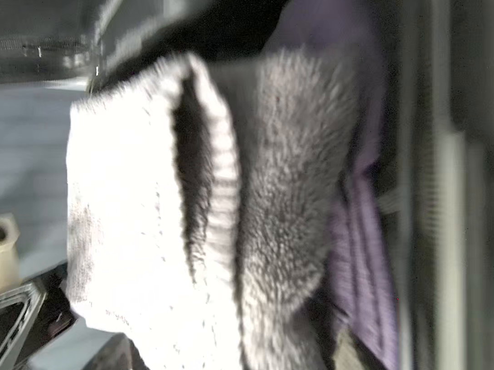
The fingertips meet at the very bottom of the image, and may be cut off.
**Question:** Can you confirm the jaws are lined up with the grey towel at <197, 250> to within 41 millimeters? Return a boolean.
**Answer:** True

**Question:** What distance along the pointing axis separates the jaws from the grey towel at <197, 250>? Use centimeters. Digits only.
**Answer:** 3.3

